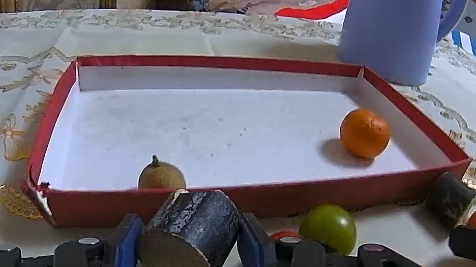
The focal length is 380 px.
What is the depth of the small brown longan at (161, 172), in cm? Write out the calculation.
Actual size ~ 2.5 cm
Edge pixels: (141, 171), (182, 173)
Apparent size = sqrt((182 - 141)**2 + (173 - 171)**2) = 41 px
Distance = focal length * actual size / apparent size = 380 * 2.5 / 41 = 23.2 cm
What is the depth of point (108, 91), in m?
0.368
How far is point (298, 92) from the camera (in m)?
0.399
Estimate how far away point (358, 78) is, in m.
0.409
